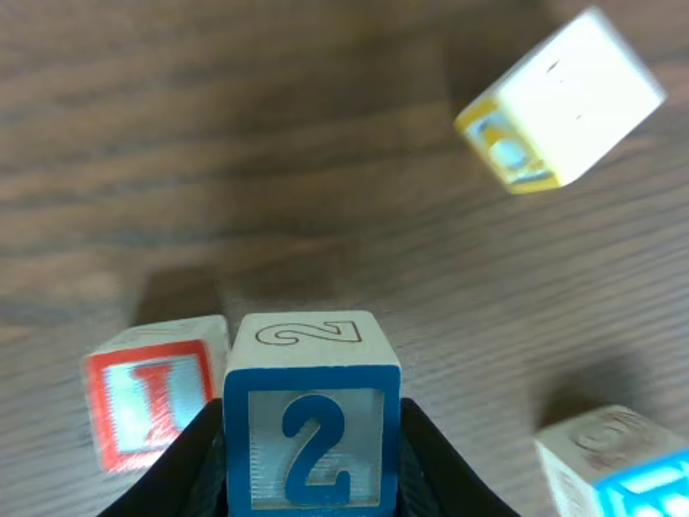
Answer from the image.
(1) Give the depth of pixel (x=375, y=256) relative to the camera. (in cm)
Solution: 14 cm
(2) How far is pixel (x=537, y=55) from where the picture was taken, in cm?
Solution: 11 cm
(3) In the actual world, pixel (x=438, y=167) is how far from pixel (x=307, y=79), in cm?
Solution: 5 cm
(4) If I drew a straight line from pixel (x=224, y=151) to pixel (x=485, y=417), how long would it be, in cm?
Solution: 11 cm
